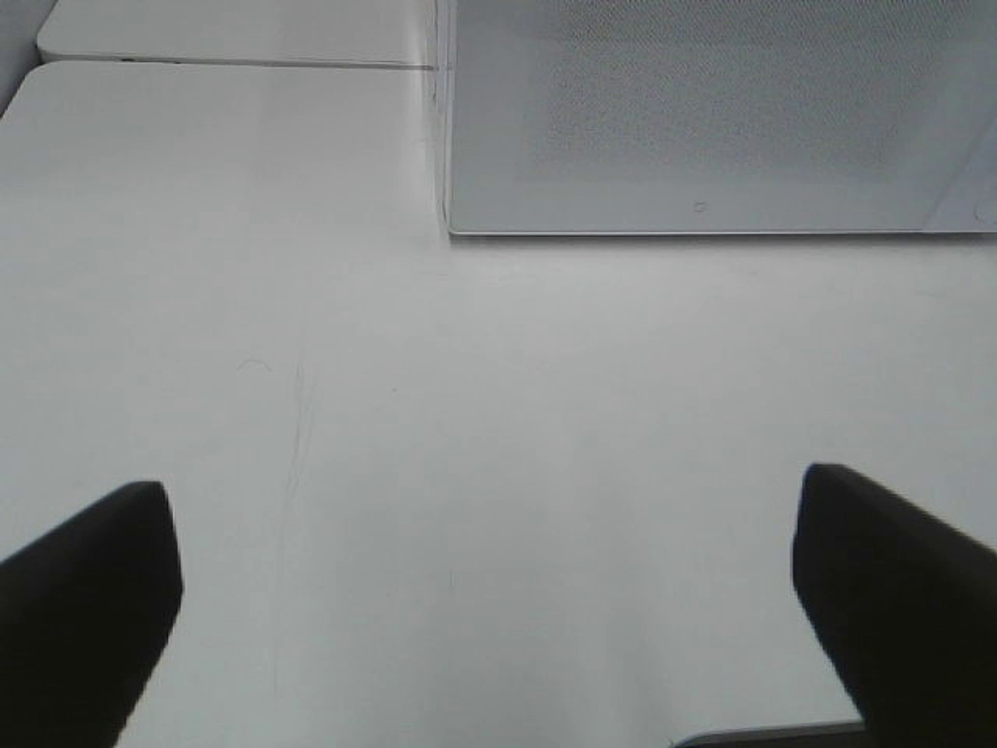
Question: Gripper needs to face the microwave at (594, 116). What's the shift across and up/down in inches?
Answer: right: 2.6 in, up: 1.3 in

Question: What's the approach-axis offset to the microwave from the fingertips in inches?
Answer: 15.2 in

